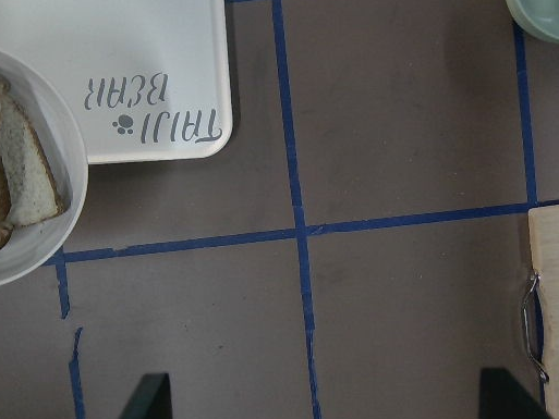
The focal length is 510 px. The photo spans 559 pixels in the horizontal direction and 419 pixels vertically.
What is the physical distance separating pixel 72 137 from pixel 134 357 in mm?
250

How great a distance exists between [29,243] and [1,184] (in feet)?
0.18

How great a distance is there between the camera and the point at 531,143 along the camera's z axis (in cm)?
51.0

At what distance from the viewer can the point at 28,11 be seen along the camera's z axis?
495 mm

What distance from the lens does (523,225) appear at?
1.698 ft

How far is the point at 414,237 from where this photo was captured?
51.9 cm

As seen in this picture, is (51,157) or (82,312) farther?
(82,312)

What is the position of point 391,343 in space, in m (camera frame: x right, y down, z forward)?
(0.116, 0.139, 0.528)

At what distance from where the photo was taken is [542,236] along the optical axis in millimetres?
504

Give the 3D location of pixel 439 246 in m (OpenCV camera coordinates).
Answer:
(0.164, 0.038, 0.519)

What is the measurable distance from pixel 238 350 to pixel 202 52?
1.001 feet

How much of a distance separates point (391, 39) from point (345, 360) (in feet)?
1.09

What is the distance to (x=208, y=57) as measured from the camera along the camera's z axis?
0.50 metres

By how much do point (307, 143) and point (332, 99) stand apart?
5.0cm

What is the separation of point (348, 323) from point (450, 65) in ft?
0.93

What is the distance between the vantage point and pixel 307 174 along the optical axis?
513 mm

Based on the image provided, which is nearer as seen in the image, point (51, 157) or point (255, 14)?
point (51, 157)

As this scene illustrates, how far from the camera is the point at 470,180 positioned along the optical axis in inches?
20.22

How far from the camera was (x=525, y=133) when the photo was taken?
0.51 meters

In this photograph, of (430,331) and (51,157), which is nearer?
(51,157)

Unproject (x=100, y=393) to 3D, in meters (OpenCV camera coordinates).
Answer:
(-0.183, 0.188, 0.524)
